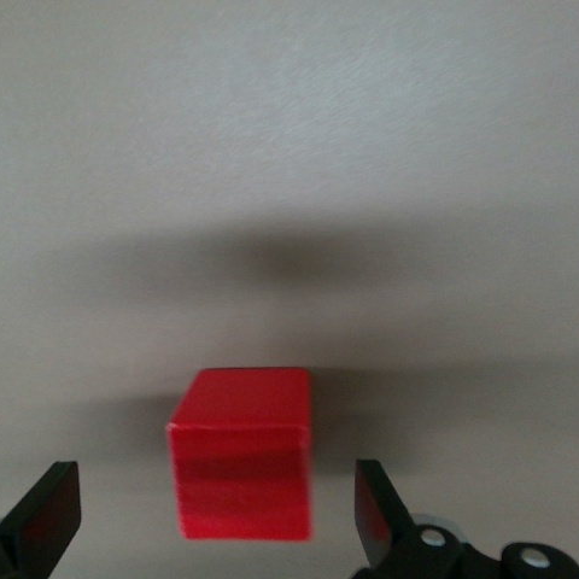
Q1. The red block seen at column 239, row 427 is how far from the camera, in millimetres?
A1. I'd say 160 mm.

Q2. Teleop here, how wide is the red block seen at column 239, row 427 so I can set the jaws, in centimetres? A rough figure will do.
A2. Best guess: 5 cm.

